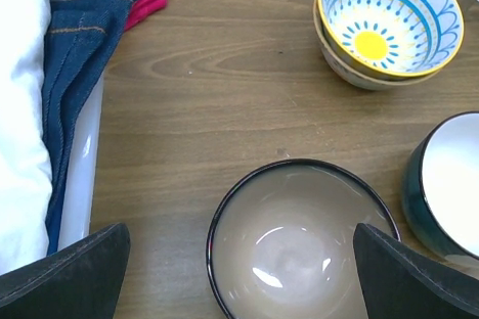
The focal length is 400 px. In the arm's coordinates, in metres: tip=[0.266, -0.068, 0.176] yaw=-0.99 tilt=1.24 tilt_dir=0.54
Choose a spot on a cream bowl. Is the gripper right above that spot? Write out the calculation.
Cream bowl: at (280, 253)
Going straight down, the gripper lands at: (227, 275)
Gap right in the picture ≈ 0.041 m
Gap up in the picture ≈ 0.023 m
Picture right, in the arm's axes = (cos(yaw), sin(yaw)) = (cos(-0.99), sin(-0.99)) = (0.549, -0.836)
Picture up, in the arm's axes = (-sin(yaw), cos(yaw)) = (0.836, 0.549)
Move = gap right × picture right + gap up × picture up = 0.041 × (0.549, -0.836) + 0.023 × (0.836, 0.549) = (0.042, -0.022) m
New position = tip + move = (0.266, -0.068) + (0.042, -0.022) = (0.308, -0.090) m
Length of the move = √(0.042² + (-0.022)²) = 0.047 m
Lined up (within 0.02 m)? 0.047 ≥ 0.02, so no
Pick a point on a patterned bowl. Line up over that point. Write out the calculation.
Patterned bowl: at (392, 19)
Going straight down, the gripper lands at: (227, 275)
Gap right in the picture ≈ 0.144 m
Gap up in the picture ≈ 0.232 m
Picture right, in the arm's axes = (cos(yaw), sin(yaw)) = (cos(-0.99), sin(-0.99)) = (0.549, -0.836)
Picture up, in the arm's axes = (-sin(yaw), cos(yaw)) = (0.836, 0.549)
Move = gap right × picture right + gap up × picture up = 0.144 × (0.549, -0.836) + 0.232 × (0.836, 0.549) = (0.273, 0.007) m
New position = tip + move = (0.266, -0.068) + (0.273, 0.007) = (0.539, -0.061) m
Length of the move = √(0.273² + 0.007²) = 0.273 m
Lined up to begin with (within 0.02 m)? 0.273 ≥ 0.02, so no
